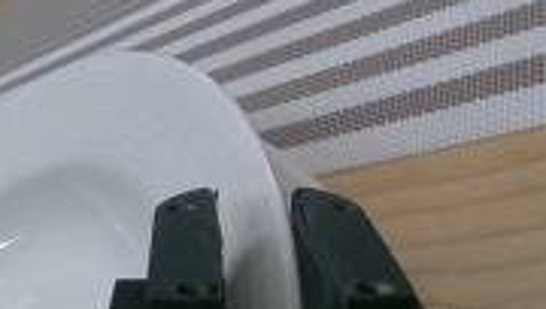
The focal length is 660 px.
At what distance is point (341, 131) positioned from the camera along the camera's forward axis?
8.54 inches

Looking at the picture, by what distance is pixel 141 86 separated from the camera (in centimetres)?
16.4

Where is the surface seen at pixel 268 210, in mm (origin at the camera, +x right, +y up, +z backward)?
(-1, -8, -95)

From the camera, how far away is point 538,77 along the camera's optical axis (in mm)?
188

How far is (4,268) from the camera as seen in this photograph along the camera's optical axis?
197 mm

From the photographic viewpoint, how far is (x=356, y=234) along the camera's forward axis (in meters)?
0.089

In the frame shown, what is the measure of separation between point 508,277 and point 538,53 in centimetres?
7.1

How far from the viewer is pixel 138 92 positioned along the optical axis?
163 millimetres

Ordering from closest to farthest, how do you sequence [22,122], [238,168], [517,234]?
[238,168] → [517,234] → [22,122]

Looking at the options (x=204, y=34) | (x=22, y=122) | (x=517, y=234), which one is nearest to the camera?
(x=517, y=234)

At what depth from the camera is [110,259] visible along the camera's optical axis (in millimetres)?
175

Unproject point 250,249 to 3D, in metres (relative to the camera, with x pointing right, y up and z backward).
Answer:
(-0.003, -0.014, -0.095)

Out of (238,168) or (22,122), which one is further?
(22,122)

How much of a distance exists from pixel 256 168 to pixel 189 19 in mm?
241

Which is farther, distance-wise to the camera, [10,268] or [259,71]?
[259,71]

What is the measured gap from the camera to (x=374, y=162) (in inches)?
7.91

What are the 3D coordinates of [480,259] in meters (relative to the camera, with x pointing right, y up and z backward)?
(0.049, -0.025, -0.162)

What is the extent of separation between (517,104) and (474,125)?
0.039 ft

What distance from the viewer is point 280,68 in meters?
0.259

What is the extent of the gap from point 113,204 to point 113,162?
0.012 meters

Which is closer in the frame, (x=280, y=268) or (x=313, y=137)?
(x=280, y=268)

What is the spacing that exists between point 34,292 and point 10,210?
26mm

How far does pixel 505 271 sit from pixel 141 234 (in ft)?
0.287
